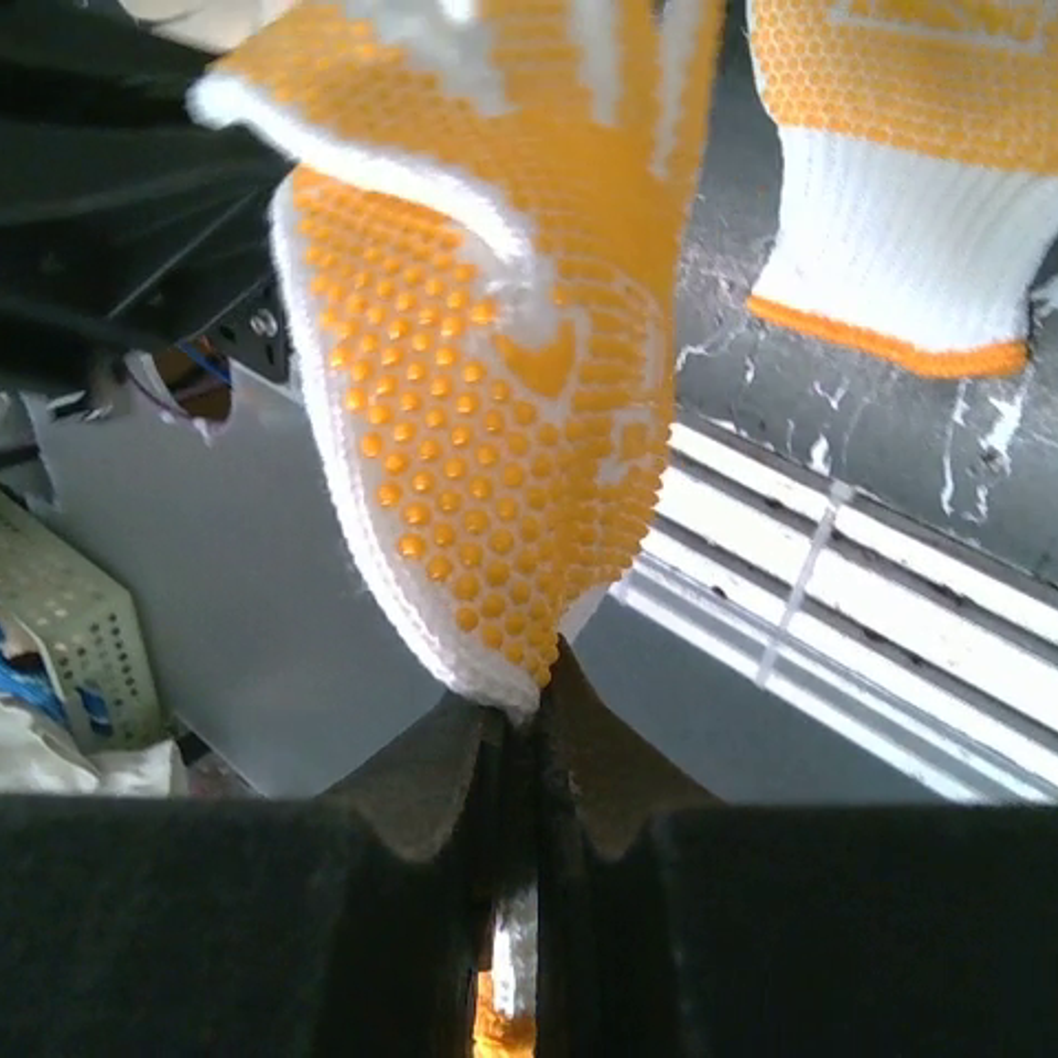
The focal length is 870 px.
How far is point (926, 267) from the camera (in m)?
0.231
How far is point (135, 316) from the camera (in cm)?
19.1
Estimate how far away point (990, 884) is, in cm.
3.1
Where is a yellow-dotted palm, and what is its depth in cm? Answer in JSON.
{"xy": [479, 219], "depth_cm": 12.1}
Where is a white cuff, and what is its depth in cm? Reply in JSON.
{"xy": [904, 258], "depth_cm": 23.4}
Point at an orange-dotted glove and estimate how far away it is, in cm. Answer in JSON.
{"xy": [948, 126], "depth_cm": 21.5}
